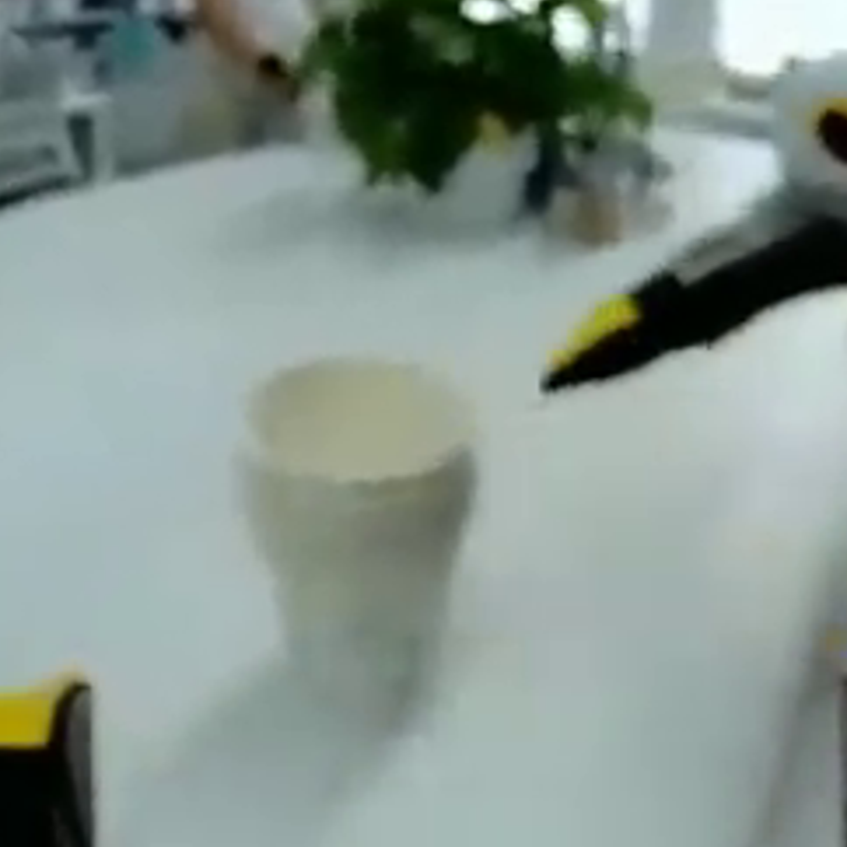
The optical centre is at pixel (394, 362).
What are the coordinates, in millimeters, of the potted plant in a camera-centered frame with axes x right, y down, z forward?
9, -278, 689
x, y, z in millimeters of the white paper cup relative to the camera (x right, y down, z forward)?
-30, 24, 240
